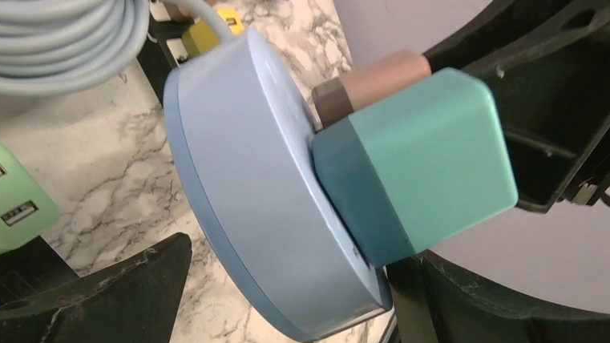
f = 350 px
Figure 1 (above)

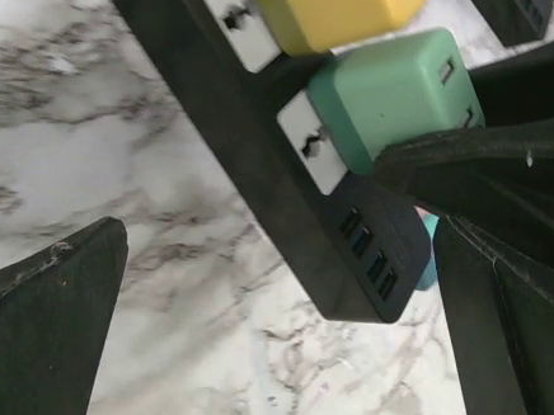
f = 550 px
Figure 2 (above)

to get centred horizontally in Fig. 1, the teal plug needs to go left.
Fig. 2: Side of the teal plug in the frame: right.
